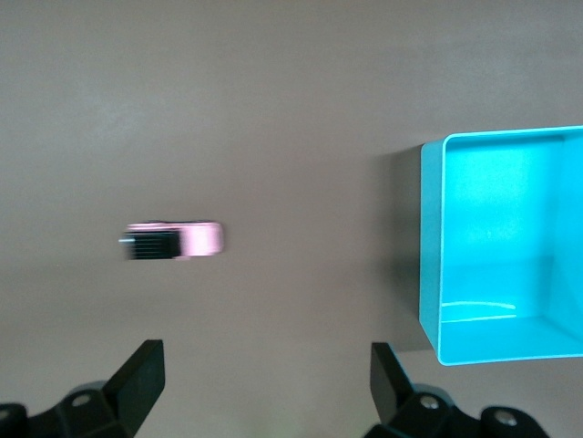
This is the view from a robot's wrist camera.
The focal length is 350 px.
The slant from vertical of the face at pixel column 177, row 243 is 83°.
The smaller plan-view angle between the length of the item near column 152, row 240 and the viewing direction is 86°.
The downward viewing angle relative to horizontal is 78°.
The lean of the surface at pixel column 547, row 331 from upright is 5°.
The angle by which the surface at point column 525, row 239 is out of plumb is 90°.
